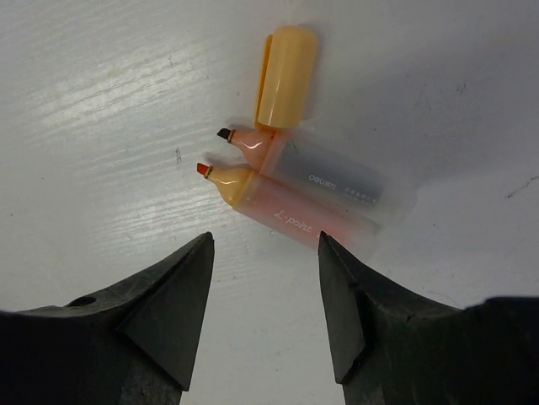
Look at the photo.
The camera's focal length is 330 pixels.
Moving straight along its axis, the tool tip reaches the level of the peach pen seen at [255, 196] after 1 in.
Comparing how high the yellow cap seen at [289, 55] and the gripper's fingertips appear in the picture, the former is higher.
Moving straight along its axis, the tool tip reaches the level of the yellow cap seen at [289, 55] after 2 in.
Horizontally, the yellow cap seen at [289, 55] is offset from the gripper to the right.
